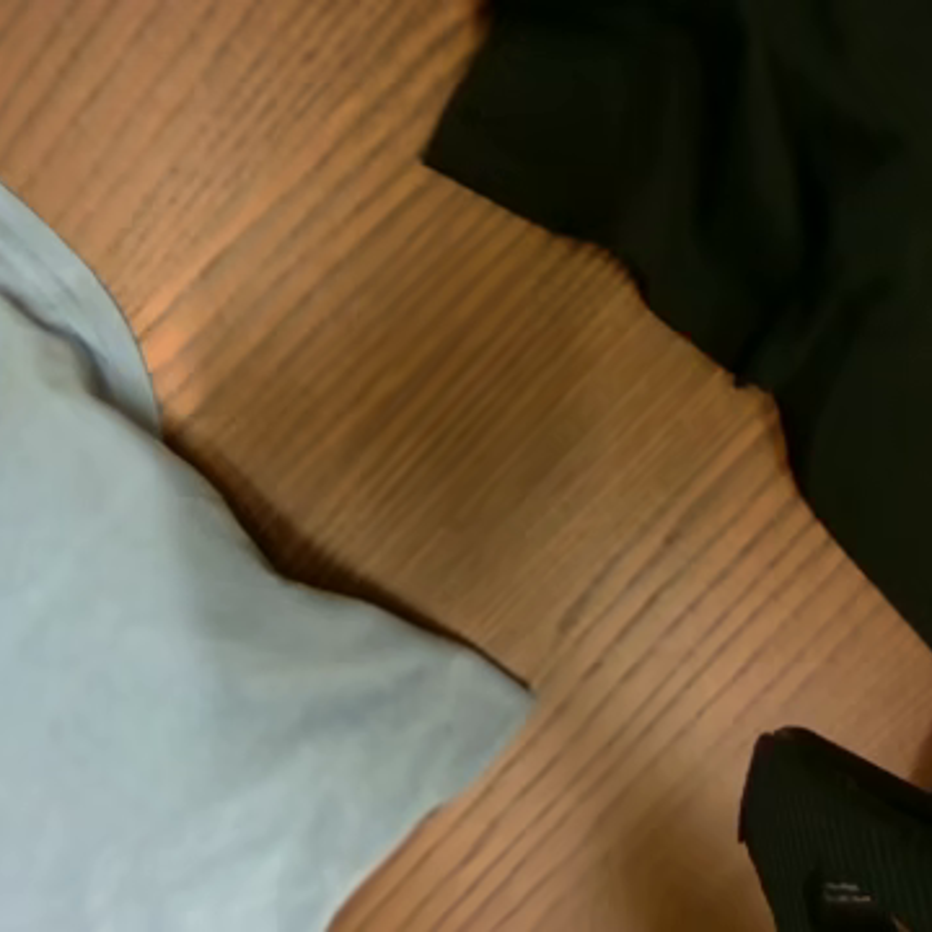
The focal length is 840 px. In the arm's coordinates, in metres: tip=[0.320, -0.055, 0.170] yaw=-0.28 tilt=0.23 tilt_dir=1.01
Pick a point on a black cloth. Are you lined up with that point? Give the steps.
Black cloth: at (873, 177)
Going straight down, the gripper lands at: (318, 458)
Error right in the image ≈ 0.151 m
Error up in the image ≈ 0.084 m
Image right, in the arm's axes = (cos(yaw), sin(yaw)) = (cos(-0.28), sin(-0.28)) = (0.961, -0.276)
Image up, in the arm's axes = (-sin(yaw), cos(yaw)) = (0.276, 0.961)
Move = error right * image right + error up * image up = 0.151 * (0.961, -0.276) + 0.084 * (0.276, 0.961) = (0.168, 0.039) m
Goal = tip + move = (0.320, -0.055) + (0.168, 0.039) = (0.488, -0.016) m
Length of the move = sqrt(0.168^2 + 0.039^2) = 0.172 m
Lined up (within 0.02 m)? 0.172 >= 0.02, so no
